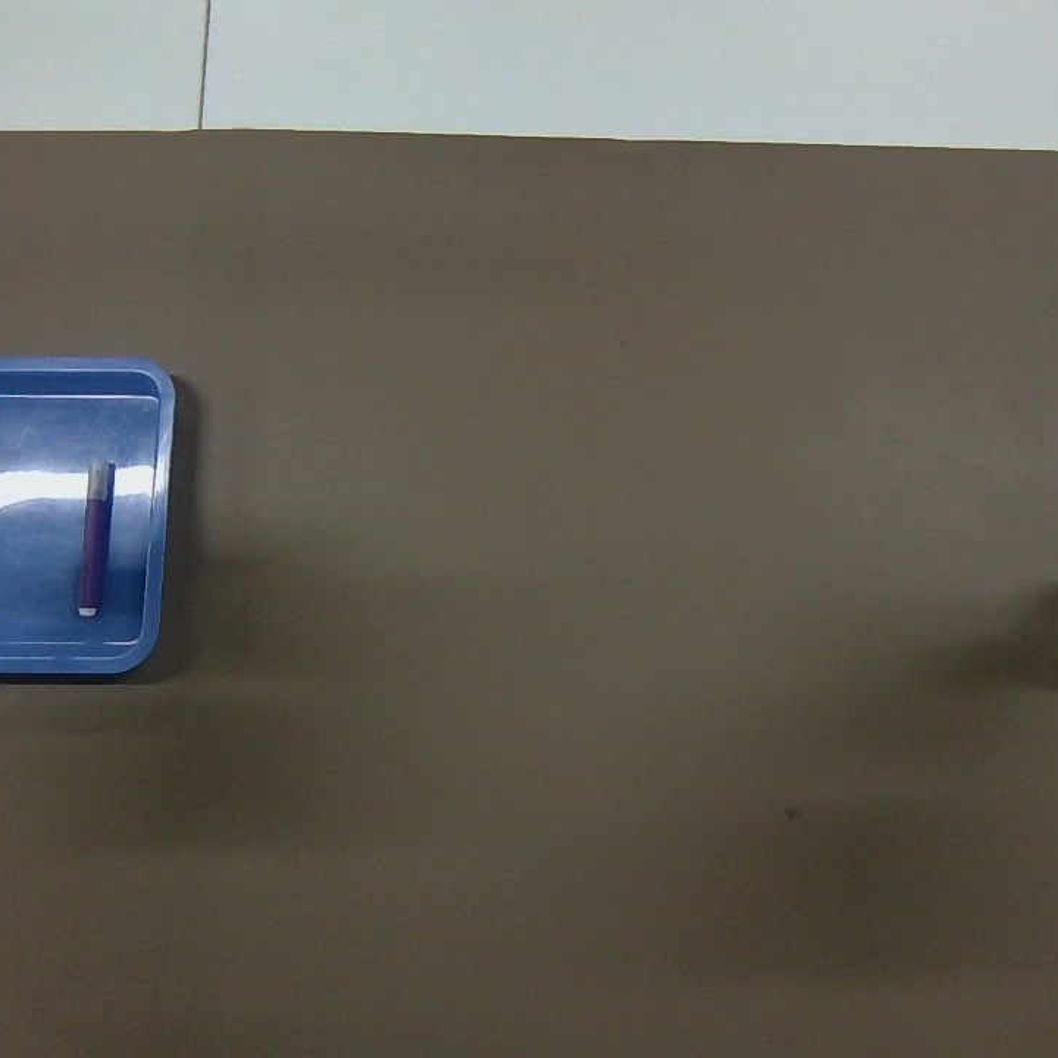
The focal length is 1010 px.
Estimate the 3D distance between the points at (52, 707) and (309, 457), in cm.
29.8
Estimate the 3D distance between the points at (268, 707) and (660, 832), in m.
0.349
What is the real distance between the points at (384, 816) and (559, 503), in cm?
30.4
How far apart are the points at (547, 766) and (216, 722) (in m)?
0.282
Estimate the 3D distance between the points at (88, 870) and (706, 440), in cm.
62.9
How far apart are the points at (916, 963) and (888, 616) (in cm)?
28.7
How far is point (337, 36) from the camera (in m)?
0.945
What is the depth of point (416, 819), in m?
0.845
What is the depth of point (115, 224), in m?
0.919
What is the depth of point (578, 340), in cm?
90.7
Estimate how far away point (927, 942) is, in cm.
83.8
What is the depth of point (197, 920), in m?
0.825
